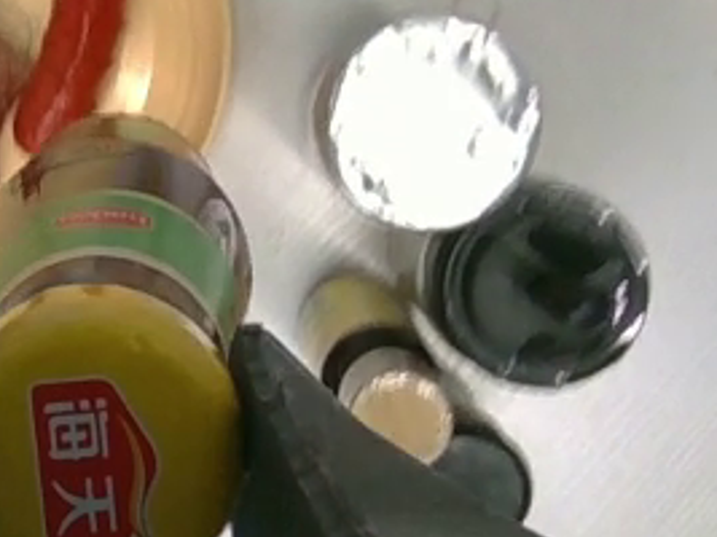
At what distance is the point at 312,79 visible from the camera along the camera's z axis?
0.459 metres

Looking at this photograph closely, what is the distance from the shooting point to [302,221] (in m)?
0.466

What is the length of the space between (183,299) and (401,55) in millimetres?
199

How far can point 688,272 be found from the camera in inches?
18.94

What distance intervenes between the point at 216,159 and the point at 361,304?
0.306ft

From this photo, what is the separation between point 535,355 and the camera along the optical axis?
36.2cm

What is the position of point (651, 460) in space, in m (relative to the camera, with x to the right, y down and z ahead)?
(0.109, 0.074, 0.489)

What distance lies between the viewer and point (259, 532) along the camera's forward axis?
0.370 ft

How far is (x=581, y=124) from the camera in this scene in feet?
1.542

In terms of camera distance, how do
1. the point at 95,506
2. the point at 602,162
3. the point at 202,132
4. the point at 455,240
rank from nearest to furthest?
the point at 95,506 → the point at 455,240 → the point at 202,132 → the point at 602,162

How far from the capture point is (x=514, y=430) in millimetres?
483

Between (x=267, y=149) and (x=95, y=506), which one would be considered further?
(x=267, y=149)

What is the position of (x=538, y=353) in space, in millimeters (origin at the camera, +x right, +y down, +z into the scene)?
(50, 24, 361)

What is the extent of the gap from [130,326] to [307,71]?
35.4cm

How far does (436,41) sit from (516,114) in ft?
0.092

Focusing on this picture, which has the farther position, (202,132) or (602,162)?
(602,162)

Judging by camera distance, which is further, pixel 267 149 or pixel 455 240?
pixel 267 149

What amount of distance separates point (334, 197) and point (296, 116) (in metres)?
0.035

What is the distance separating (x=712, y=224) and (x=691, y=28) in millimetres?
75

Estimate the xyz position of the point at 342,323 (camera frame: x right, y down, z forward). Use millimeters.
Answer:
(-7, 18, 400)

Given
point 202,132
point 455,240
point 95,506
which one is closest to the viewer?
point 95,506

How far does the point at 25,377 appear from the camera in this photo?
11.3 centimetres

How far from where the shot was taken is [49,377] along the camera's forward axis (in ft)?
0.372
